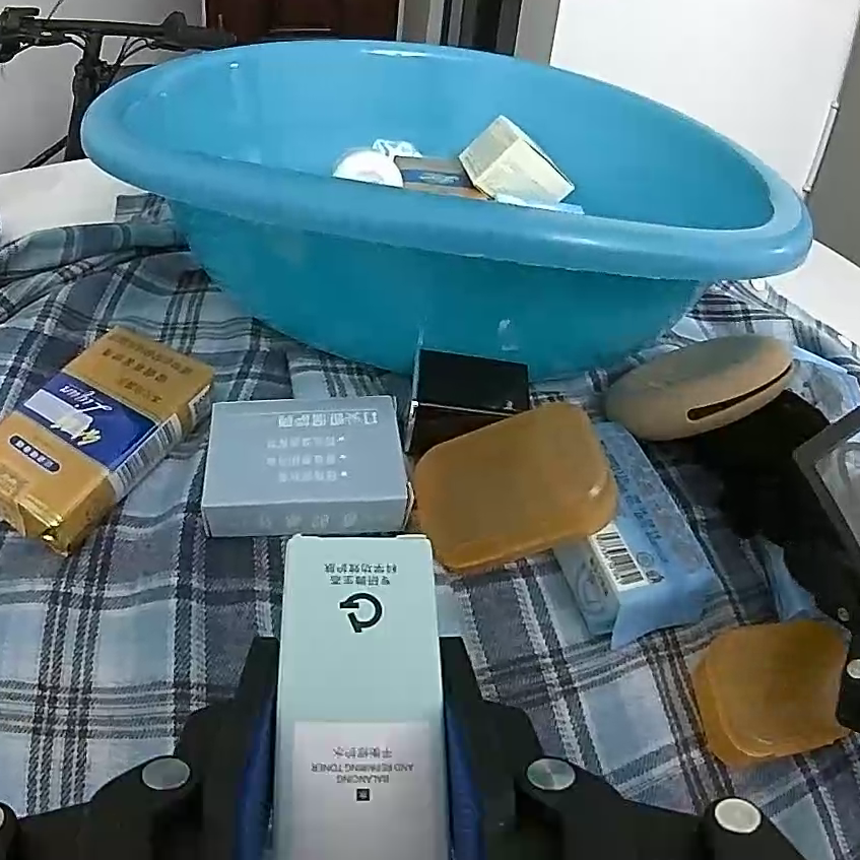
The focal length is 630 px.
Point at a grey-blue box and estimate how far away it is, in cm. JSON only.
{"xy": [303, 469], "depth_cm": 19.4}
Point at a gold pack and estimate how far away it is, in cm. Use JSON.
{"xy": [89, 439], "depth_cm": 19.6}
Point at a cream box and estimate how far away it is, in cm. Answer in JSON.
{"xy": [516, 164], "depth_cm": 32.6}
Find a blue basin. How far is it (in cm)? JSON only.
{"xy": [460, 296], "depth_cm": 19.0}
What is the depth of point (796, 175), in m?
1.376
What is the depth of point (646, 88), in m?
1.246
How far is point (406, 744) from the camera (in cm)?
9.5
